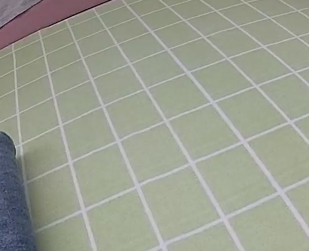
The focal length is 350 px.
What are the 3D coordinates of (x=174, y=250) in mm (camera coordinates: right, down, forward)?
(11, 68, 187)

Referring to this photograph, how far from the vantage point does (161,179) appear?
0.743 ft

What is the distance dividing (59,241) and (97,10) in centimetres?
33.3

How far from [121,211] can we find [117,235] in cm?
1.7

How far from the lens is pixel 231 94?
0.273 meters

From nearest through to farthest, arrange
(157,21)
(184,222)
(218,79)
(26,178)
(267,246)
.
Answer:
(267,246) < (184,222) < (26,178) < (218,79) < (157,21)

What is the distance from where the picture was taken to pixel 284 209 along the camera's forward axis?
191 mm

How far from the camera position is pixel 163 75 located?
0.311 meters

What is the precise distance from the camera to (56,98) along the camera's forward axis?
1.064 feet

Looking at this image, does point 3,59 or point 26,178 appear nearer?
point 26,178

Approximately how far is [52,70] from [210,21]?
17.2 cm

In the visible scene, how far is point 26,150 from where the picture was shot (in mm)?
281

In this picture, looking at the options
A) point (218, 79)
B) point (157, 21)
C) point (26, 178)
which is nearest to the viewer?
point (26, 178)

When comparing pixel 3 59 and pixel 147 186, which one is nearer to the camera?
pixel 147 186

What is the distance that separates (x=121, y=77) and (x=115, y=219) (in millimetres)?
150

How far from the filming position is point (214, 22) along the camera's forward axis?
0.363m

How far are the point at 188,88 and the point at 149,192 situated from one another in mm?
104

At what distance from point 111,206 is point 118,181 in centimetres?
2.0

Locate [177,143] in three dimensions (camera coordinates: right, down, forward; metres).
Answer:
(0.016, 0.012, 0.247)

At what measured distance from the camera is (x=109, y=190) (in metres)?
0.230

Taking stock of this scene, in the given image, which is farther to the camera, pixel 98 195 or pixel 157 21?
pixel 157 21

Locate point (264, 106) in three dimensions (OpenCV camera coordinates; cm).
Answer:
(8.1, -1.6, 25.6)

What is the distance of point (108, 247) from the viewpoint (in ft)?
0.650
